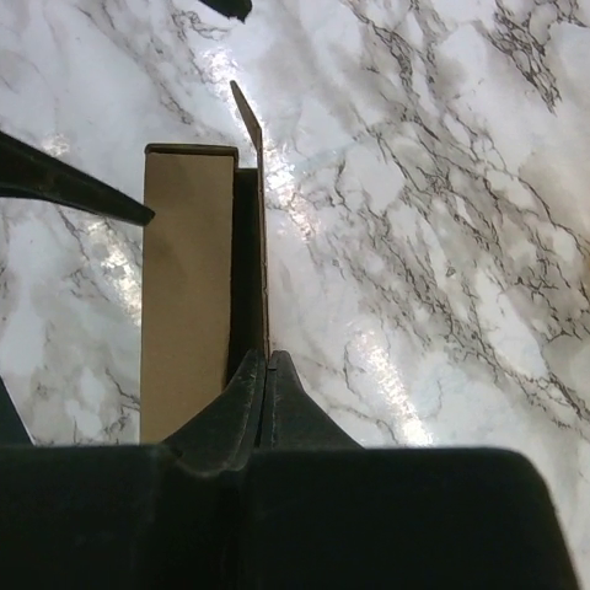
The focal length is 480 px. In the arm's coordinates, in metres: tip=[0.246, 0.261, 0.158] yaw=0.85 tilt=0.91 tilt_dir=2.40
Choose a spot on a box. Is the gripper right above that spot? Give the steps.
Box: pixel (205, 251)
Spot straight below the gripper: (275, 339)
Gap right in the picture ≈ -0.021 m
Gap up in the picture ≈ 0.035 m
Picture right, in the arm's axes = (cos(yaw), sin(yaw)) = (cos(0.85), sin(0.85)) = (0.660, 0.751)
Picture up, in the arm's axes = (-sin(yaw), cos(yaw)) = (-0.751, 0.660)
Move = gap right × picture right + gap up × picture up = -0.021 × (0.660, 0.751) + 0.035 × (-0.751, 0.660) = (-0.040, 0.007) m
New position = tip + move = (0.246, 0.261) + (-0.040, 0.007) = (0.206, 0.268) m
Length of the move = √((-0.040)² + 0.007²) = 0.041 m
Lined up (within 0.02 m)? 0.041 ≥ 0.02, so no
